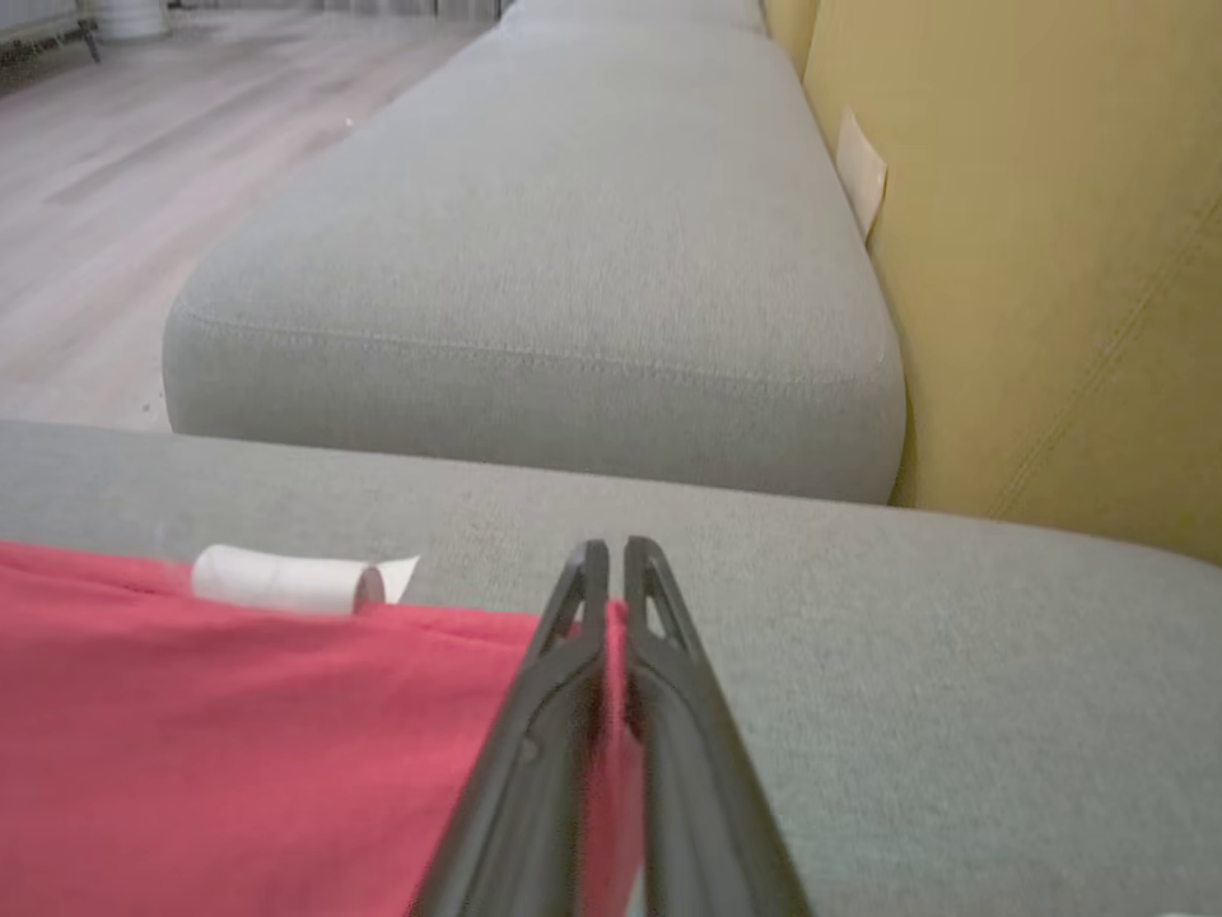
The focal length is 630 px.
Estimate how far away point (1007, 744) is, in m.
0.200
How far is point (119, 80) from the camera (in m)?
2.021
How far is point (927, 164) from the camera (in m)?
0.503
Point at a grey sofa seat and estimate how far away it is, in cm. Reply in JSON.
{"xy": [553, 284], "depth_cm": 43.7}
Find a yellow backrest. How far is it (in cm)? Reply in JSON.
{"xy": [1147, 237], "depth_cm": 28.2}
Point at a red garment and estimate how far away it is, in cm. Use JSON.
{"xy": [94, 743], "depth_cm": 16.0}
